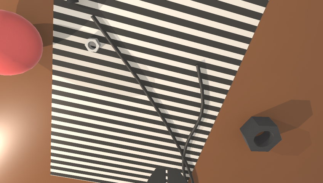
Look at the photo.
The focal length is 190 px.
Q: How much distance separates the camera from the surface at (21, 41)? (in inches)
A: 6.2 inches
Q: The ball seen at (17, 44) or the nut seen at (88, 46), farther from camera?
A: the nut
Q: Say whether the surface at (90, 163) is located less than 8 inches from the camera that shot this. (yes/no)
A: no
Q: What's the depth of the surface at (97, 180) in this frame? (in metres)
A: 0.287 metres
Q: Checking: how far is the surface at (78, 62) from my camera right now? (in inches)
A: 8.2 inches
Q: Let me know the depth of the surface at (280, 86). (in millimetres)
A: 225 millimetres
